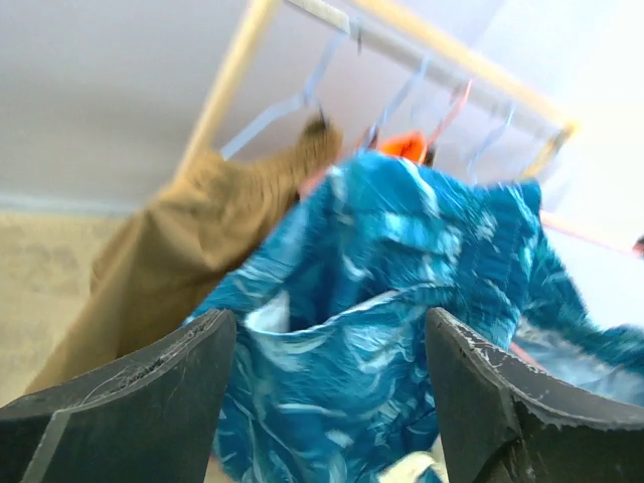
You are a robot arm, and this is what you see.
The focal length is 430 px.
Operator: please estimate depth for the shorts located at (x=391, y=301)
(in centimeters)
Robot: 24 cm
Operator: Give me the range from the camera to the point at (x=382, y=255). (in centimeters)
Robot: 24 cm
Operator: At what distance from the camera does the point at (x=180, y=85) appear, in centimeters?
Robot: 73 cm
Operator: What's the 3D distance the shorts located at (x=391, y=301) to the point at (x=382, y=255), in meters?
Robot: 0.03 m
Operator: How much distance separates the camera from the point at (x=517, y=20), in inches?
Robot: 35 in
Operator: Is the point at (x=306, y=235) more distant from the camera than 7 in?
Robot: yes
